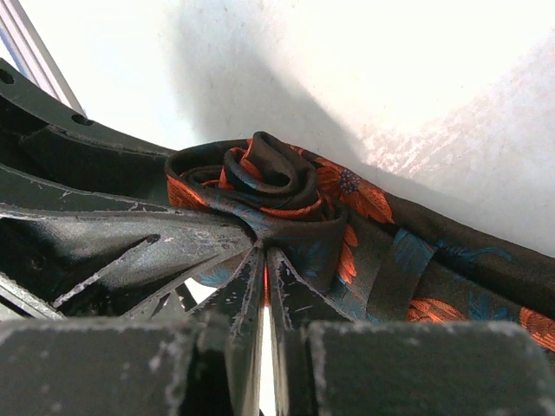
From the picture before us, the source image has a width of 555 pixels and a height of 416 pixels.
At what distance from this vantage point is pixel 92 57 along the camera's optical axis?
0.893 ft

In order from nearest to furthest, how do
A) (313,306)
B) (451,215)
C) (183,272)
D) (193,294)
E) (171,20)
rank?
(313,306)
(451,215)
(183,272)
(171,20)
(193,294)

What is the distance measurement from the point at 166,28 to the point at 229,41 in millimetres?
52

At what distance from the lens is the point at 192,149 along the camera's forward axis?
159 mm

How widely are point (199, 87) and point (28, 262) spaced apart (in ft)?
0.375

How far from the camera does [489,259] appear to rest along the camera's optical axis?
107mm

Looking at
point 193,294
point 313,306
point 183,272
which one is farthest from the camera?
point 193,294

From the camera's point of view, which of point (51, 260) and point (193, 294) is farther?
point (193, 294)

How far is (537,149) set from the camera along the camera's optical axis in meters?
0.100

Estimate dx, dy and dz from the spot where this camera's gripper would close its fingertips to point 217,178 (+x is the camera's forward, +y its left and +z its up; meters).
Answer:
(0.000, 0.019, 0.030)

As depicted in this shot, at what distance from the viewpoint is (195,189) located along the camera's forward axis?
136 mm

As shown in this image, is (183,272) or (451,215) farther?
(183,272)

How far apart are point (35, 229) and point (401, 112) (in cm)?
12.9

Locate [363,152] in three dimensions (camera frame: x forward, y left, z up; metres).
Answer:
(0.137, -0.031, 0.020)

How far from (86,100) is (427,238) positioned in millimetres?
295

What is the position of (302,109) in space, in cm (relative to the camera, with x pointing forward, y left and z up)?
(15.0, -1.0, 4.0)

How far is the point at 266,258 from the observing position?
12.8 cm

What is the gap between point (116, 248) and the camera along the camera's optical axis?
133 mm

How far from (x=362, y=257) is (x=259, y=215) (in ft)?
0.133

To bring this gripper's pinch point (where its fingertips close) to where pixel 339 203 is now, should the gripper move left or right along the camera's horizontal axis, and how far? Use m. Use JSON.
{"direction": "right", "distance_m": 0.028}

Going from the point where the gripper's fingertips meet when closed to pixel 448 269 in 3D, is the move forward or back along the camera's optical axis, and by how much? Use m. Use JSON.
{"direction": "back", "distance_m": 0.034}

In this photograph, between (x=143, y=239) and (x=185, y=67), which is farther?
(x=185, y=67)

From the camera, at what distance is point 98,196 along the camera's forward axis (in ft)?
0.416

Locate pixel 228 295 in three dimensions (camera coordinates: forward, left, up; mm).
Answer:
(94, 12, -22)

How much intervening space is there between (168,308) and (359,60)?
0.831 feet

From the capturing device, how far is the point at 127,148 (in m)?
0.159

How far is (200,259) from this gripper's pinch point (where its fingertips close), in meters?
0.026
